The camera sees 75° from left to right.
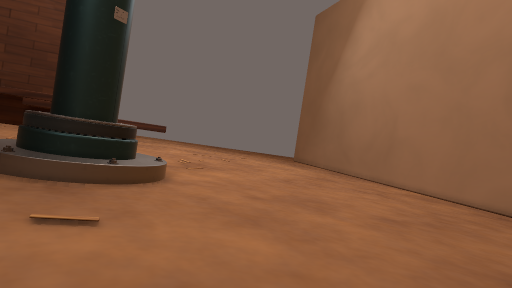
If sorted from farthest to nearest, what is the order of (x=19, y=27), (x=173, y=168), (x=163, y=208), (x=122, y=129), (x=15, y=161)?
(x=19, y=27) > (x=173, y=168) > (x=122, y=129) > (x=15, y=161) > (x=163, y=208)

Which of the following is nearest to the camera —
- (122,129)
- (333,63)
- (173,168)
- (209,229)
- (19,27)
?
(209,229)

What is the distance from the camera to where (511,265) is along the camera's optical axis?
600 mm

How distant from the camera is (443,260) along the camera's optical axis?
0.564m

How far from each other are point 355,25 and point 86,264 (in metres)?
2.636

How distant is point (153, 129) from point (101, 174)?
1.822m

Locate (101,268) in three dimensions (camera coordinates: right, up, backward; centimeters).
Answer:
(-15.8, -12.7, -34.1)

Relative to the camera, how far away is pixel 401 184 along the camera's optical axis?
189.5 cm

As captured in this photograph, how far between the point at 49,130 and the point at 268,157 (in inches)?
101.03

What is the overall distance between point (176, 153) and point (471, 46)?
1648 millimetres

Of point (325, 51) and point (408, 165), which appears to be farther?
point (325, 51)

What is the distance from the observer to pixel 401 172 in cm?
190.8

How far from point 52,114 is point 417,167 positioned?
1.700 m

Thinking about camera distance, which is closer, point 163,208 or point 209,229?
point 209,229

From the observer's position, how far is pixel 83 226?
459 millimetres

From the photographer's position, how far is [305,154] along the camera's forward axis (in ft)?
10.049

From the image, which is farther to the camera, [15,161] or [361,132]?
[361,132]

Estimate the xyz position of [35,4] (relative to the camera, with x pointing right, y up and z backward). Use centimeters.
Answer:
(-152.3, 96.3, -230.6)

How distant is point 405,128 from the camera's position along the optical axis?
1927mm

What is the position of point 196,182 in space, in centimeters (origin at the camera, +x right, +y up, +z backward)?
(-17.9, -11.6, -100.2)

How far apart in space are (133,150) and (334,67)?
86.66 inches

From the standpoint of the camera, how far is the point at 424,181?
1.746 m

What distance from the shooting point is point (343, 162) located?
246.9cm
